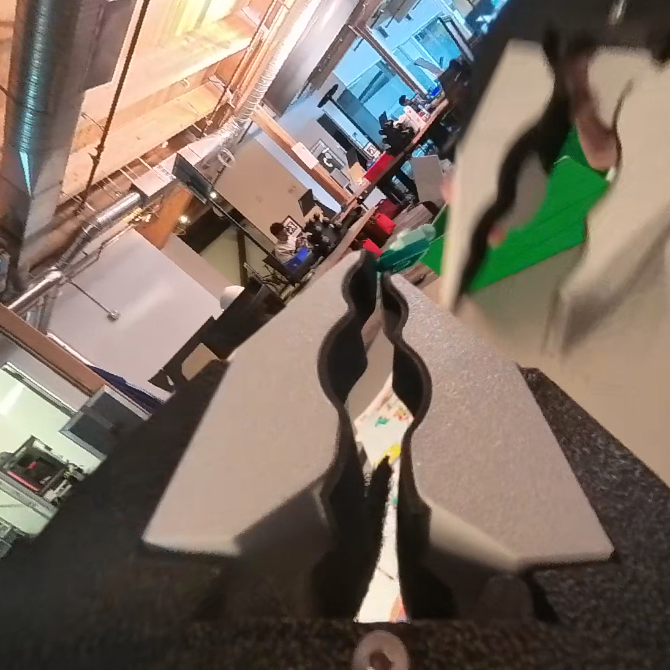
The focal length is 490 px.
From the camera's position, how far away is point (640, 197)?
143 millimetres

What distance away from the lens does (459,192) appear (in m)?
0.183

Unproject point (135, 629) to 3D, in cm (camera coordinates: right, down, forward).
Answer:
(-2.2, 3.3, 5.9)

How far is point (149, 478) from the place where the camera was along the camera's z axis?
0.076 m

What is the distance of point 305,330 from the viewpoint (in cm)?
10.6

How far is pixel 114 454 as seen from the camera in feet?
0.264

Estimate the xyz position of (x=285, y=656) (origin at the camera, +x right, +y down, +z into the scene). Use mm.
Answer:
(-5, 33, 52)

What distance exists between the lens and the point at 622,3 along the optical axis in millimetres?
148

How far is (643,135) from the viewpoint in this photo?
0.144 meters

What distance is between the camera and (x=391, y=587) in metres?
0.383

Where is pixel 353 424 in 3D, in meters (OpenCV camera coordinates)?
(0.032, 0.128, 0.712)

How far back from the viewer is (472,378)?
0.300 feet
